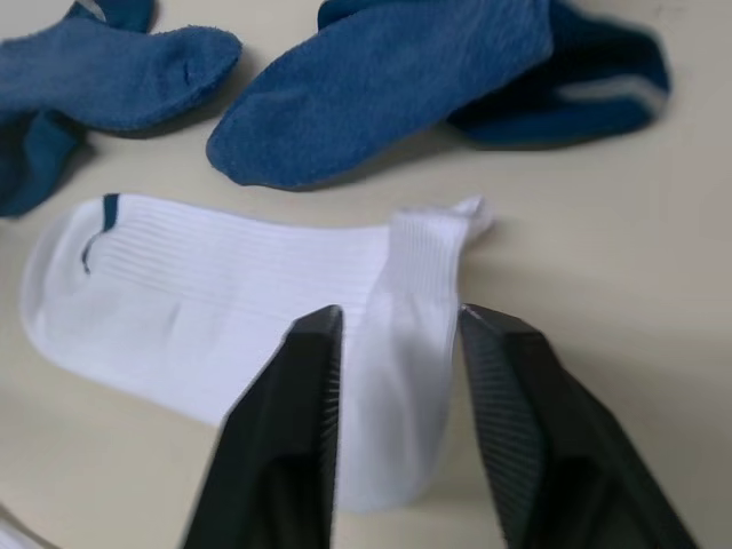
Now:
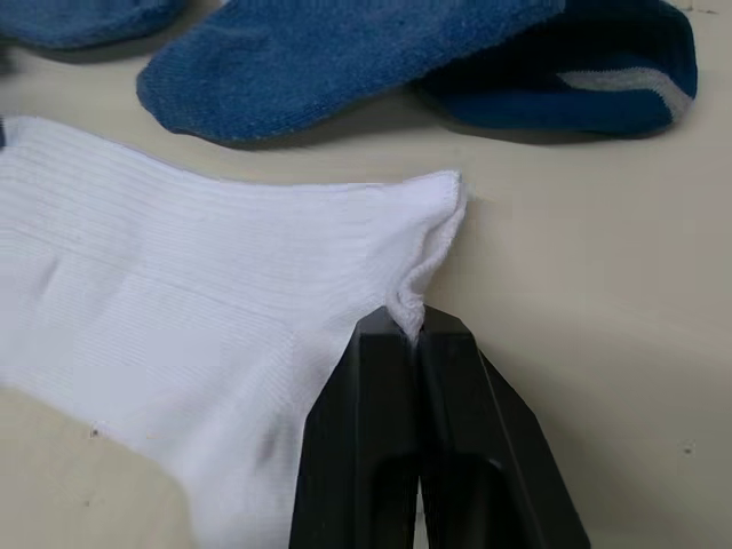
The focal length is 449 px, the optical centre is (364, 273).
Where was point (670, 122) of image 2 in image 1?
[652, 118]
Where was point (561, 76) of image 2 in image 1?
[557, 94]
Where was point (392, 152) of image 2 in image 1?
[429, 177]
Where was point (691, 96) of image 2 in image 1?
[667, 92]
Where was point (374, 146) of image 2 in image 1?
[413, 174]
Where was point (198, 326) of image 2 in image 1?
hidden
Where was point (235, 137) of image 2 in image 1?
[298, 184]
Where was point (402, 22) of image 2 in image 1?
[420, 71]
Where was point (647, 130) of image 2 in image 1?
[635, 127]
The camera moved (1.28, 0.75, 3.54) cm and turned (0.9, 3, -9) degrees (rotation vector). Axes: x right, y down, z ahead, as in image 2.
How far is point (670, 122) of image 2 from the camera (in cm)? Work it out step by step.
Match in image 1: (652, 118)
Lens distortion: too large to triangulate
Depth ≈ 13.3 cm
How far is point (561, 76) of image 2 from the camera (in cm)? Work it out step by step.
Match in image 1: (557, 94)
Lens distortion: small
Without the rotation = (557, 94) rotated by (-0.9, -3, 9) degrees = (553, 136)
Shift in y = 136 − 76 = 60 px
Pixels from centre = 136 − 273 = -137 px
Depth = (focal length × move down − pixels from centre × move ahead) ÷ shift = (449 × 0.75 − (-137) × 3.54) ÷ 60 = (336.75 − (-484.98)) ÷ 60 = 821.73 ÷ 60 = 13.7 cm
